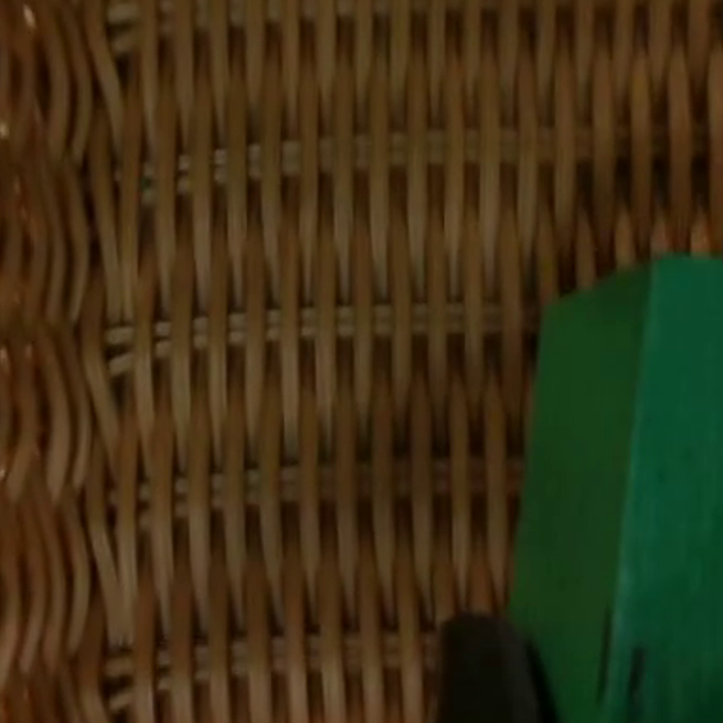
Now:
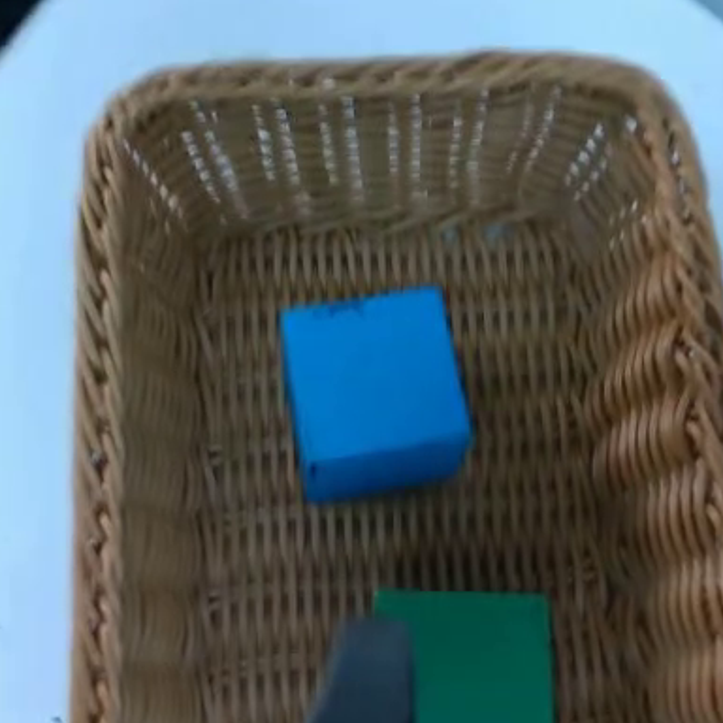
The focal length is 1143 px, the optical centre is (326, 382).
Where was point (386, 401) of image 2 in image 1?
out of view
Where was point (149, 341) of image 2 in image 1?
out of view
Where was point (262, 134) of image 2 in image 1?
out of view
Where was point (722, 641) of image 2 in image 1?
out of view
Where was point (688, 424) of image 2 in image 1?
out of view
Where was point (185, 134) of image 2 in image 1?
out of view
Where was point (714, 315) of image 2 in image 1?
out of view
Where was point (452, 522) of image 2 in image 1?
[653, 188]
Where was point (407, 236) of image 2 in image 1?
out of view
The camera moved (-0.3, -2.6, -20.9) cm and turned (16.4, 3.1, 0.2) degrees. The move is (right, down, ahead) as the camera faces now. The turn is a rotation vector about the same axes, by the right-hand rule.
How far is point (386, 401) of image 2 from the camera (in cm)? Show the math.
In image 1: out of view, so can't triangulate
Depth ≈ 33.8 cm
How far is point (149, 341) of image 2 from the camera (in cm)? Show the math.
In image 1: out of view, so can't triangulate
Depth ≈ 36.5 cm
